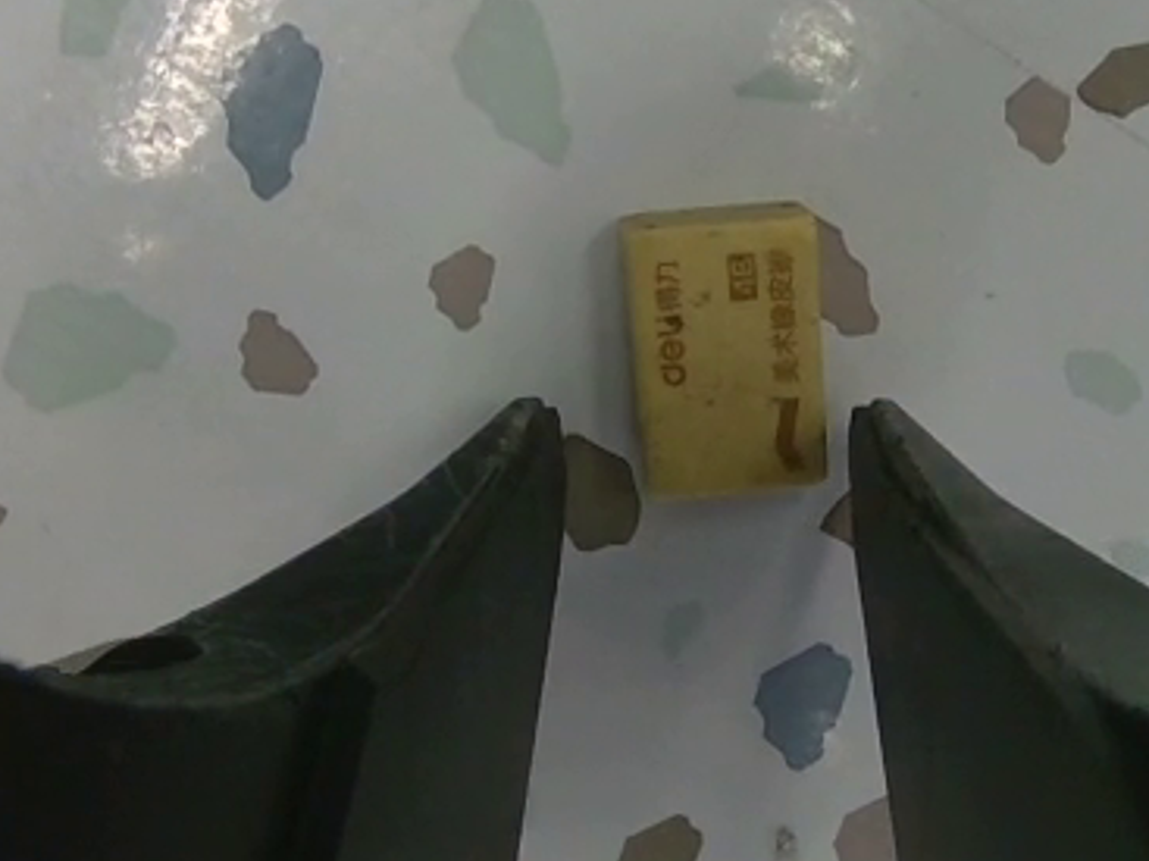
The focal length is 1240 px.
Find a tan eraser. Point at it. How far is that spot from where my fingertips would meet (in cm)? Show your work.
Where the fingertips would meet: at (698, 430), depth ~ 14.9 cm
Tan eraser: at (724, 349), depth ~ 14.0 cm
Ahead = object depth - fingertip depth = 14.0 - 14.9 = -0.9 cm
Right of the fingertips ~ 0.3 cm
Down from the fingertips ~ -1.0 cm
Straight-line distance = sqrt(ahead**2 + right**2 + down**2) = sqrt((-0.9)**2 + 0.3**2 + (-1.0)**2) = 1.4 cm
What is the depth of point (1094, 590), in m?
0.088
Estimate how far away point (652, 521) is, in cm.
15.8
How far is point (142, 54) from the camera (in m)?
0.139
